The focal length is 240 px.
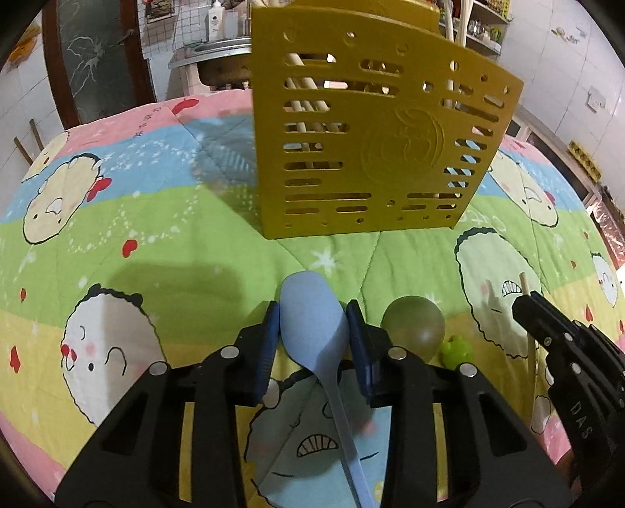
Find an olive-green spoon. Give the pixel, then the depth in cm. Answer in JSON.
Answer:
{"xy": [413, 325], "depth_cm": 11.9}

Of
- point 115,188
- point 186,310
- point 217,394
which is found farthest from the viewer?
point 115,188

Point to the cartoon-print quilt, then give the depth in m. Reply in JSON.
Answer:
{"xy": [156, 242], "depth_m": 0.139}

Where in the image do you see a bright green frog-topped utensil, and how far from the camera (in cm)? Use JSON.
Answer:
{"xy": [457, 351], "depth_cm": 10.8}

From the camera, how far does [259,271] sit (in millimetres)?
137

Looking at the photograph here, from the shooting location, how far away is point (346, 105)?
0.089 meters

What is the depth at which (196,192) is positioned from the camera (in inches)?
6.42

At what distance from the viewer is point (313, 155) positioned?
109 millimetres

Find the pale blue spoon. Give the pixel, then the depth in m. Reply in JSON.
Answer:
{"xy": [315, 324], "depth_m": 0.109}

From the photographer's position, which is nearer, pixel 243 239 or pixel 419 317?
pixel 419 317

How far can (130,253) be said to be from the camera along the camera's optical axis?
13.2 cm

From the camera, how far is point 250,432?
8.8 centimetres

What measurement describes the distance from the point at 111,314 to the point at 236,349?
103 mm

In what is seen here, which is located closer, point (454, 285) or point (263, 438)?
point (263, 438)

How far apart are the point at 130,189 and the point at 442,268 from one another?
0.838 feet

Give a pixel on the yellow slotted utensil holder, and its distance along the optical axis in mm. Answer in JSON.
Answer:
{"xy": [375, 156], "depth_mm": 113}

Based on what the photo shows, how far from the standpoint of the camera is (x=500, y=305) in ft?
0.437

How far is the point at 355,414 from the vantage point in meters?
0.097

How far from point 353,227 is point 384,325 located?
0.065 metres

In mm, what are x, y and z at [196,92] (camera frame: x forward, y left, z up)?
(746, 471, 637)

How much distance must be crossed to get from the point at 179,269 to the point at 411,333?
139mm

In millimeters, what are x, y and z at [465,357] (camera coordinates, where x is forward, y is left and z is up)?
(105, -85, -61)
